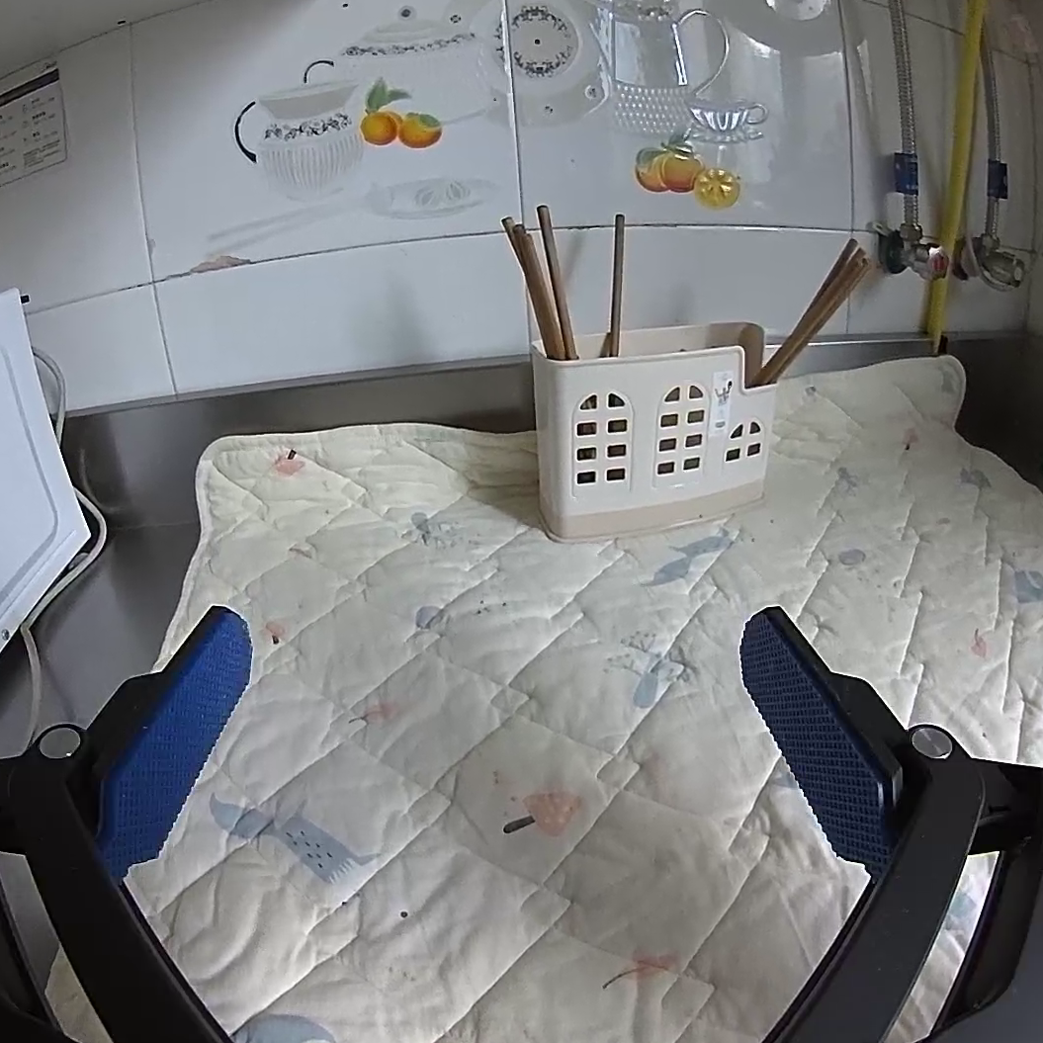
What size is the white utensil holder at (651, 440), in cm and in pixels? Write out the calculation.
Physical size ≈ 15.7 cm
Edges: (649, 329), (664, 528)
Size in pixels = √((664 − 649)² + (528 − 329)²) = 200 px
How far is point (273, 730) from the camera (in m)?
0.295
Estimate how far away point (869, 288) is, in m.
0.529
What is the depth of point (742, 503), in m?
0.479
